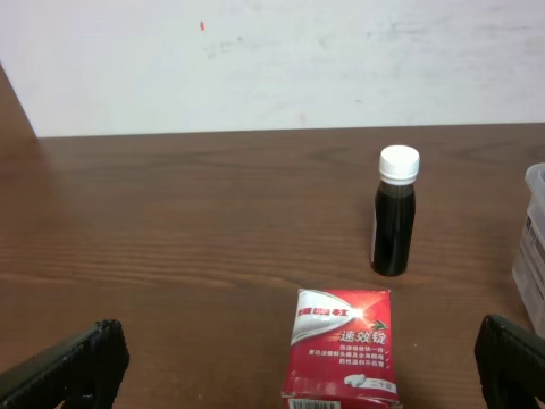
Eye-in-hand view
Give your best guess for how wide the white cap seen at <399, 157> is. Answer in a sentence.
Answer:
Width-wise, the white cap seen at <399, 157> comes in at 2.8 centimeters.
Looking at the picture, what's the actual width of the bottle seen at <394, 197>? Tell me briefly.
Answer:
The bottle seen at <394, 197> is approximately 3.2 centimeters in width.
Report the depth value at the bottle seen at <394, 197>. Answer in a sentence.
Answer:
The camera's distance to the bottle seen at <394, 197> comes out to 28.9 centimeters.
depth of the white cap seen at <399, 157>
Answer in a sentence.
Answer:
Measured from the camera, the white cap seen at <399, 157> is 27.4 centimeters away.
